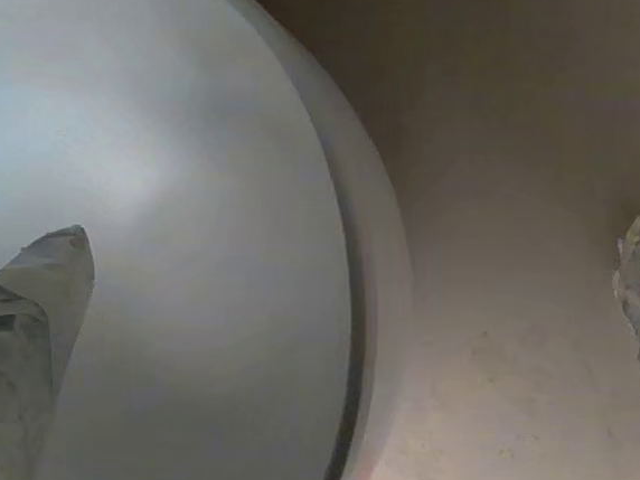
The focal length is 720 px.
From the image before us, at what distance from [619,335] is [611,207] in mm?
23

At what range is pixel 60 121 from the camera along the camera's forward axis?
0.142 metres

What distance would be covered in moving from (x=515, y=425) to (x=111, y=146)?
3.81 inches

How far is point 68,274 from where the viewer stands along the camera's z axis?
0.112 m

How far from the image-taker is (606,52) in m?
0.135

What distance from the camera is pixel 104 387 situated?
5.90 inches

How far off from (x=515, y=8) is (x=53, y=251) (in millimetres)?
97

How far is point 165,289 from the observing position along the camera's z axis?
154 millimetres

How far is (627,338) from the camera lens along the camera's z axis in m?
0.129

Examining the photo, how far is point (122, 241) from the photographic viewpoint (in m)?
0.153

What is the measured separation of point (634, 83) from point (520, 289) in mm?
42

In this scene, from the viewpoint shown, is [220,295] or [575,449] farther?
[220,295]

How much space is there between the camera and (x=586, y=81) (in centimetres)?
13.6

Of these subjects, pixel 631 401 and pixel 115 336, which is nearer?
pixel 631 401

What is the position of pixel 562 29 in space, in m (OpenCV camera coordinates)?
(0.045, -0.039, 0.139)

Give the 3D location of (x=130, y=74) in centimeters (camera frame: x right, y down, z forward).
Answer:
(-3.7, -3.2, 14.3)

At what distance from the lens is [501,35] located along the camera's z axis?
0.474ft

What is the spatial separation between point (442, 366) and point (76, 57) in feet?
0.305

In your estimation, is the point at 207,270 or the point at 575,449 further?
the point at 207,270

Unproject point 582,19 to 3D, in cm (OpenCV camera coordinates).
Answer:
(4.8, -4.1, 13.8)
